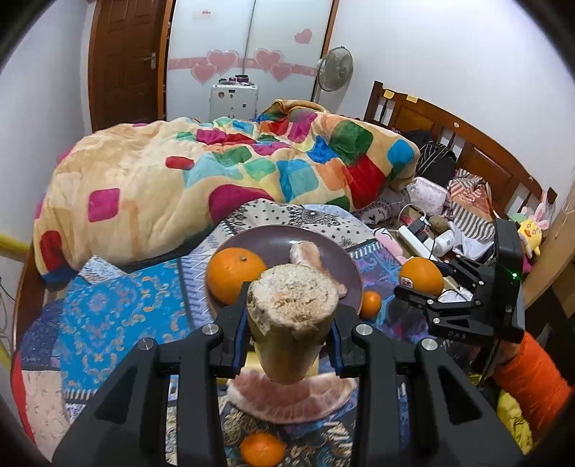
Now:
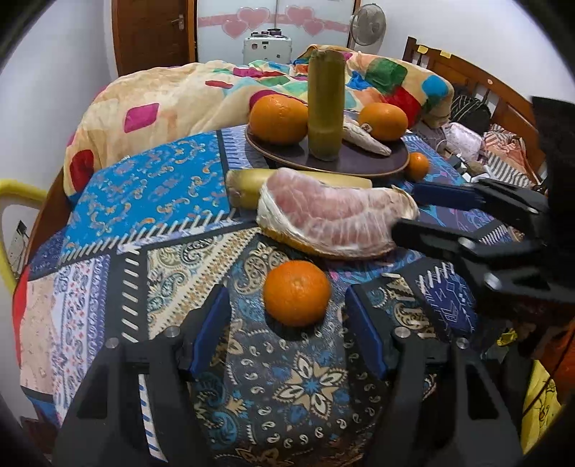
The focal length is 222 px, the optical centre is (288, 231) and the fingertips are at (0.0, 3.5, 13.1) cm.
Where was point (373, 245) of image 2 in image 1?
[316, 416]
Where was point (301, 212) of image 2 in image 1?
[260, 402]
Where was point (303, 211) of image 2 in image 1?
[261, 401]
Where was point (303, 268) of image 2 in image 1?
[263, 436]
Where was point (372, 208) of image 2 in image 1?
[315, 394]
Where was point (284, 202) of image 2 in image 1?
[246, 395]
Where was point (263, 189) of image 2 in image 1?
[230, 384]
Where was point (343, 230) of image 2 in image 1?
[292, 411]
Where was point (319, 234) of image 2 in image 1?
[274, 414]
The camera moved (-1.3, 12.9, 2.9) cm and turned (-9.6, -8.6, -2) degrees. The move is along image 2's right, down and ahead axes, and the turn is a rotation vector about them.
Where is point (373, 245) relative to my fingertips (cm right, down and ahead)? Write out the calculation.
Match in image 1: (316, 416)
Lens distortion: too large to triangulate
Estimated depth ≈ 13.5 cm
Right of the camera ≈ 5.5 cm
Down from the camera ≈ 0.9 cm
From the fingertips = (right, down, depth) − fingertips = (5.5, 0.9, 13.5) − (0.0, 3.5, 13.1) = (5.5, -2.6, 0.4) cm
Is that point where the fingertips would close? no
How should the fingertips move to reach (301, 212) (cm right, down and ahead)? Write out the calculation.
Match in image 1: (260, 402)
Lens distortion: too large to triangulate
Estimated depth ≈ 14.0 cm
Right of the camera = (x − centre x) × depth ÷ focal length = (301 − 288) × 14.0 ÷ 222 = 0.8 cm
Down from the camera = (y − centre y) × depth ÷ focal length = (212 − 231) × 14.0 ÷ 222 = -1.2 cm
From the fingertips = (right, down, depth) − fingertips = (0.8, -1.2, 14.0) − (0.0, 3.5, 13.1) = (0.8, -4.7, 0.9) cm
Is that point where the fingertips would close? no
